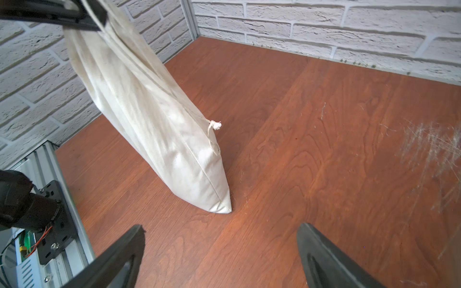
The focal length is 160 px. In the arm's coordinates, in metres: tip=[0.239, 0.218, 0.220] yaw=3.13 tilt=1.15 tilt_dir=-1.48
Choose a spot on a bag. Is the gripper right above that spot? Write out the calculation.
Bag: at (136, 94)
Going straight down, the gripper lands at: (251, 262)
Offset right in the picture ≈ -0.084 m
Offset up in the picture ≈ 0.116 m
Picture right, in the arm's axes = (cos(yaw), sin(yaw)) = (cos(3.13), sin(3.13)) = (-1.000, 0.012)
Picture up, in the arm's axes = (-sin(yaw), cos(yaw)) = (-0.012, -1.000)
Move = offset right × picture right + offset up × picture up = -0.084 × (-1.000, 0.012) + 0.116 × (-0.012, -1.000) = (0.083, -0.117) m
Target = tip + move = (0.239, 0.218) + (0.083, -0.117) = (0.322, 0.101) m
Distance to move = √(0.083² + (-0.117)²) = 0.143 m
Lined up (within 0.02 m)? 0.143 ≥ 0.02, so no
